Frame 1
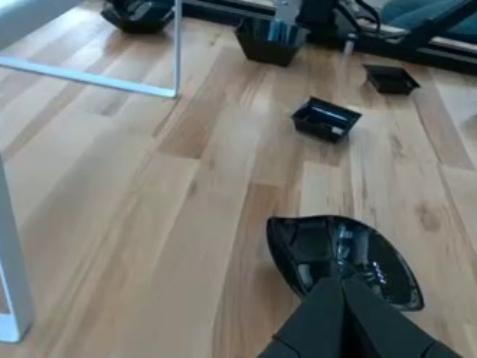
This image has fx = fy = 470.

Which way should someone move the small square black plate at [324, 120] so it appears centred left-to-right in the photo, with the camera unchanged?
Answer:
Left.
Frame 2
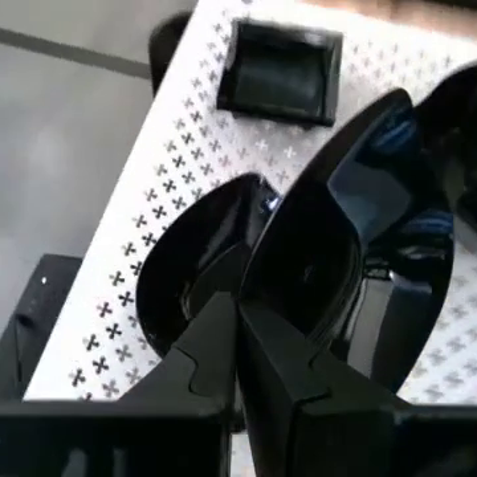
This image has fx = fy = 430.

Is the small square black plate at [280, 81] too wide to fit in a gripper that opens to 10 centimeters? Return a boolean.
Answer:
False
